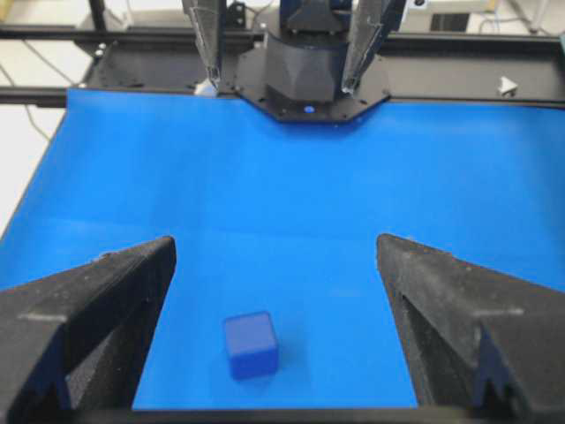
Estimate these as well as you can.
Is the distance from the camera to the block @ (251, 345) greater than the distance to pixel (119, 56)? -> no
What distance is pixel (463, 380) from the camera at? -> 11.7 centimeters
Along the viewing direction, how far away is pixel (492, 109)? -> 72.2 centimeters
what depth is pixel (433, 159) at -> 66.4 centimeters
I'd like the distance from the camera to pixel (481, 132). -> 69.5 centimeters
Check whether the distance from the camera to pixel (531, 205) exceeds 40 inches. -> no
